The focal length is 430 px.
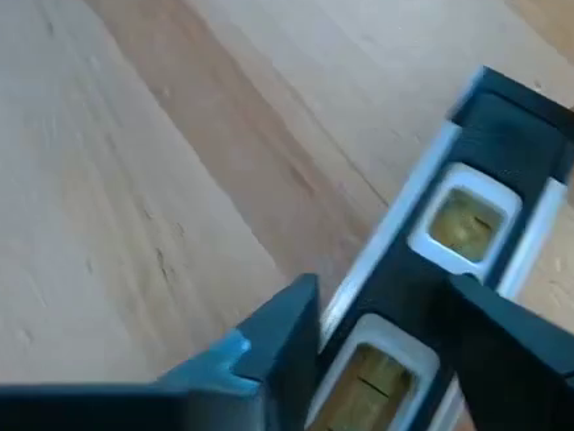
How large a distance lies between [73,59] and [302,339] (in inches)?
4.67

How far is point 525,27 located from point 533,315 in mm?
118

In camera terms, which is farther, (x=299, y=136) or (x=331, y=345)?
(x=299, y=136)

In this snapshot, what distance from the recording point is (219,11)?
0.15m

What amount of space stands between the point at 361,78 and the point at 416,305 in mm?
77

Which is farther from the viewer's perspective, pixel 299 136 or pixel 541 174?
pixel 299 136

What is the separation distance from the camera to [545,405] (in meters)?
0.06

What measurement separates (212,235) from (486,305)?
2.96 inches

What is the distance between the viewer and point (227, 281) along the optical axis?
11.9cm

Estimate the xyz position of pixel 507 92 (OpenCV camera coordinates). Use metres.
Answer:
(0.060, -0.034, 0.110)

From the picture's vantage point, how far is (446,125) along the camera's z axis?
0.11m

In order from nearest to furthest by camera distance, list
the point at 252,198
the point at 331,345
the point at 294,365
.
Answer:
the point at 294,365
the point at 331,345
the point at 252,198

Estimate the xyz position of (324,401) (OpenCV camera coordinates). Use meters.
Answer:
(0.009, 0.044, 0.099)

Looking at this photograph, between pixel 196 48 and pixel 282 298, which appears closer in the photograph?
pixel 282 298

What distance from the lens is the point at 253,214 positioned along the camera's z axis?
0.12 metres

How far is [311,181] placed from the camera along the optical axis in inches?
5.00

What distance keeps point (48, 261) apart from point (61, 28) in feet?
0.26

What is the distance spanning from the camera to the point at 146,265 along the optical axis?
121mm

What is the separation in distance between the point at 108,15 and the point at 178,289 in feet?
0.32

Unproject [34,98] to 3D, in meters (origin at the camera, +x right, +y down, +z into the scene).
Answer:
(-0.076, -0.036, 0.140)

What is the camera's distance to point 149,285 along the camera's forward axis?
0.12 metres

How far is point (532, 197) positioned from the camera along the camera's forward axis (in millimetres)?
101

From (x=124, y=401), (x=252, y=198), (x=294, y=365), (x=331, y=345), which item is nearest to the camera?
(x=124, y=401)
